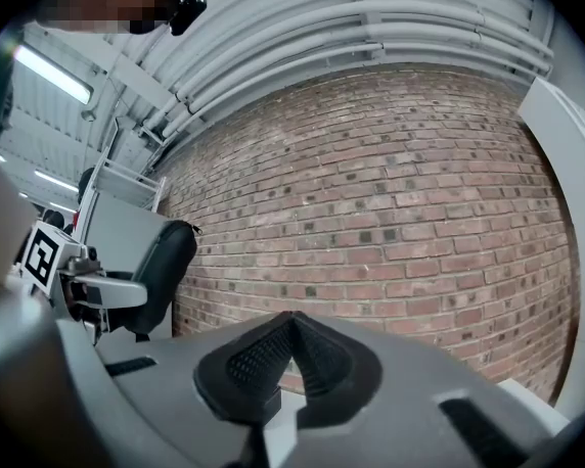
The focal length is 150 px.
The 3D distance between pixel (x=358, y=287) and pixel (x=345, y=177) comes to 412 millimetres.
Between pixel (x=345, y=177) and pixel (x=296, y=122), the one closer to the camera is pixel (x=345, y=177).
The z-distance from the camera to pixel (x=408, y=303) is 388 millimetres.
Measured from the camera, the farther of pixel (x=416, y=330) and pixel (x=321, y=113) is pixel (x=321, y=113).
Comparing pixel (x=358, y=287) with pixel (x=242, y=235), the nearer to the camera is pixel (x=358, y=287).
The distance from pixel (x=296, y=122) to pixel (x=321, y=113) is 149 millimetres.
